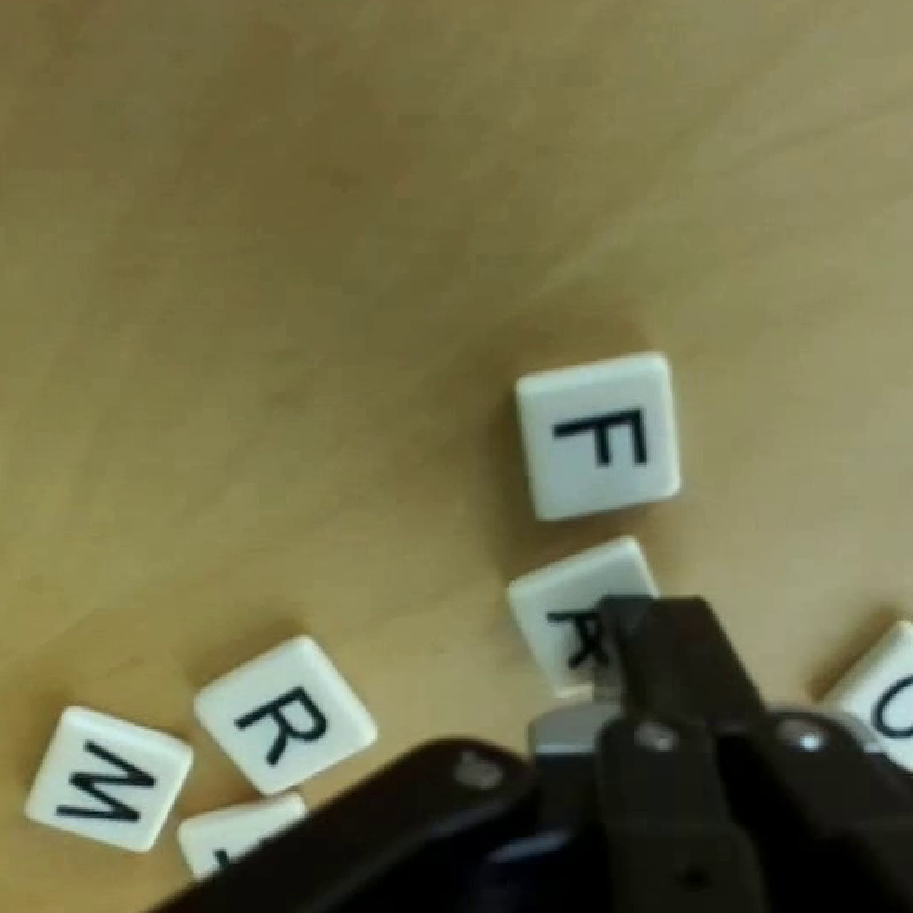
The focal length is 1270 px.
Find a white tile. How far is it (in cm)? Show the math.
Position in the image: (599, 424)
Opposite edges: (525, 450), (675, 422)
Size in pixels = √((675 - 525)² + (450 - 422)²) = 153 px
Actual size ≈ 1.9 cm
Depth = focal length · actual size / size in pixels = 1270 · 1.9 / 153 = 15.8 cm
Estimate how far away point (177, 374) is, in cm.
15.2
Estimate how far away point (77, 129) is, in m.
0.138
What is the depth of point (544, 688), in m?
0.178
